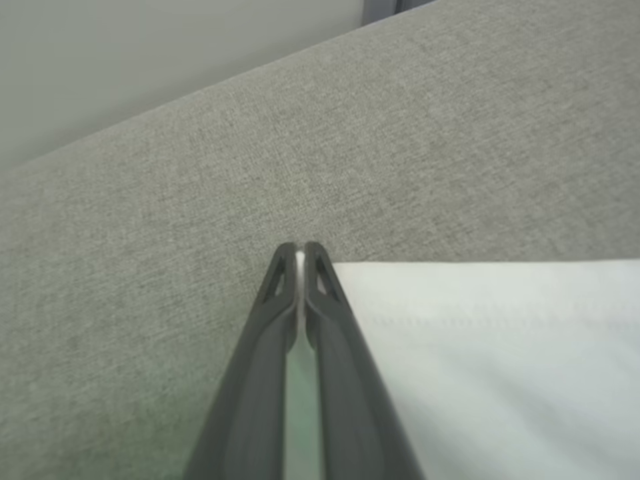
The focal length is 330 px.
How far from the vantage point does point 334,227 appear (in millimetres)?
111

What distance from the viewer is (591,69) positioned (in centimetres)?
12.2

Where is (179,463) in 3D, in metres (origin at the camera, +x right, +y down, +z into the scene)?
(-0.041, 0.064, 0.093)

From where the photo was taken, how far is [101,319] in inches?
4.34

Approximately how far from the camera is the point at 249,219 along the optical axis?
117mm

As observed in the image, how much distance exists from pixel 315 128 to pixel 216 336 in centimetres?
8.5

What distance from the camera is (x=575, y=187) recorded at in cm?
10.6

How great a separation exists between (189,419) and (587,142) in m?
0.16

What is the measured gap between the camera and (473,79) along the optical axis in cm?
12.7

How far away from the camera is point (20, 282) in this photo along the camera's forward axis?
0.12 meters

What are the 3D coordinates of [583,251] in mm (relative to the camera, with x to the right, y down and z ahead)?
(80, 3, 100)

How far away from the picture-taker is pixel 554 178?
108 millimetres

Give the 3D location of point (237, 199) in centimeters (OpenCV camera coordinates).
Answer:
(-3.1, -1.5, 12.0)

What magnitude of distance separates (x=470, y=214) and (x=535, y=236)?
20 mm

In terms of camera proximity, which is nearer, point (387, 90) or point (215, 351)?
point (215, 351)

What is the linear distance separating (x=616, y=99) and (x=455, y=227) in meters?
0.08

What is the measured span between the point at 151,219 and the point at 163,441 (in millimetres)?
75

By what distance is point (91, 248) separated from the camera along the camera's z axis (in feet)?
0.40

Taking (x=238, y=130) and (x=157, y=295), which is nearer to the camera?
(x=157, y=295)

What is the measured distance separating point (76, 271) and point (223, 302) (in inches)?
2.41
